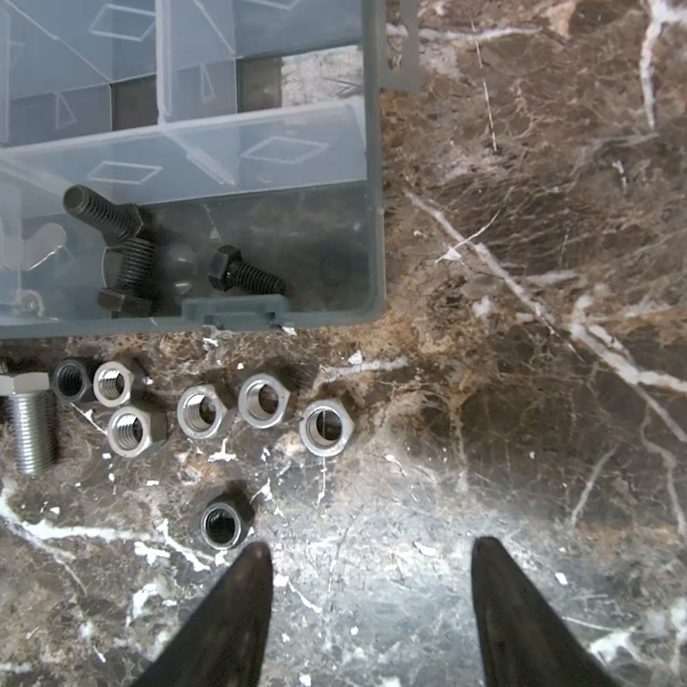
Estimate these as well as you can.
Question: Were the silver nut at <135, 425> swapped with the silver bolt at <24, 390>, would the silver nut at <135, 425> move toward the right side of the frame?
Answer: No.

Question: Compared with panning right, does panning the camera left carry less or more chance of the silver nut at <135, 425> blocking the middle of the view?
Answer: More.

